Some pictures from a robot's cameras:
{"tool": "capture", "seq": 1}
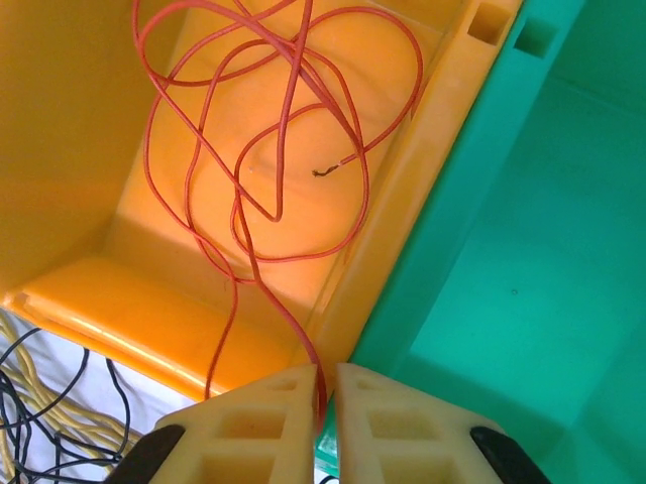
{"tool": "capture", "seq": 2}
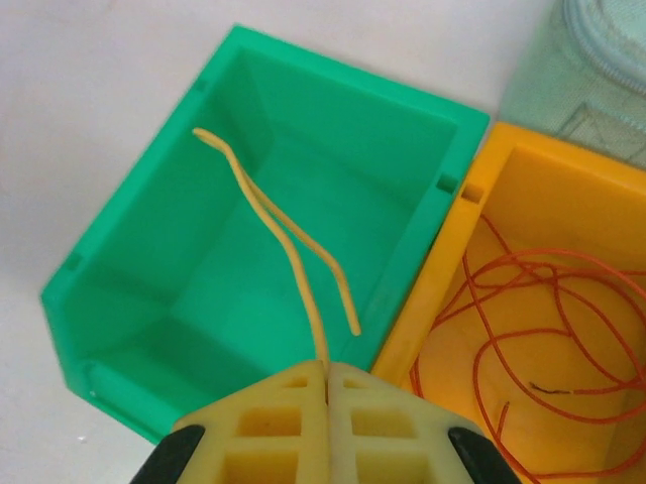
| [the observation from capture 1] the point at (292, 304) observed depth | 173 millimeters |
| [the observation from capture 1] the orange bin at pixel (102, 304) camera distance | 150 millimeters |
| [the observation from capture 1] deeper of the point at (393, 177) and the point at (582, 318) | the point at (582, 318) |
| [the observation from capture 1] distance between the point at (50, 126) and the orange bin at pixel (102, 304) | 65 millimeters |
